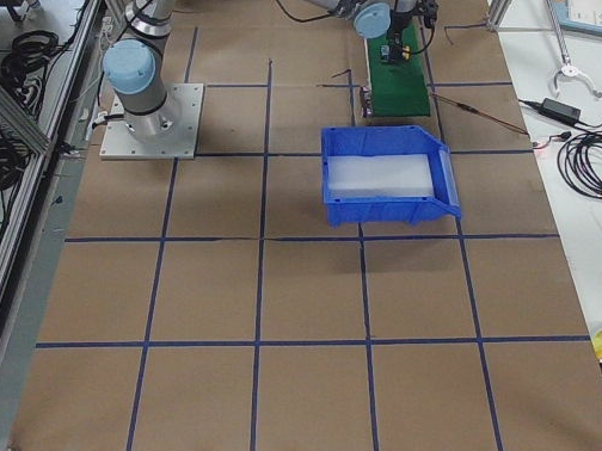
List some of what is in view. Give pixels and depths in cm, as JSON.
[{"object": "coiled black cable", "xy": [573, 160], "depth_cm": 124.5}, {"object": "teach pendant tablet", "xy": [588, 4], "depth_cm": 152.7}, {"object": "white foam pad right bin", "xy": [350, 175], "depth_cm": 111.4}, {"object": "black power adapter", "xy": [554, 107], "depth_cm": 132.7}, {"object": "red black wire pair", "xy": [470, 110], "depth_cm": 124.5}]
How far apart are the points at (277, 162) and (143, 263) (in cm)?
41.0
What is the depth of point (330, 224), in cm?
107.8
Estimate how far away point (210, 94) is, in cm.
128.4
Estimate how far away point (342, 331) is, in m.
0.956
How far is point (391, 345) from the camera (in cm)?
94.0
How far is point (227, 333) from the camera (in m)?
0.957
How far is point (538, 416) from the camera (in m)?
0.869
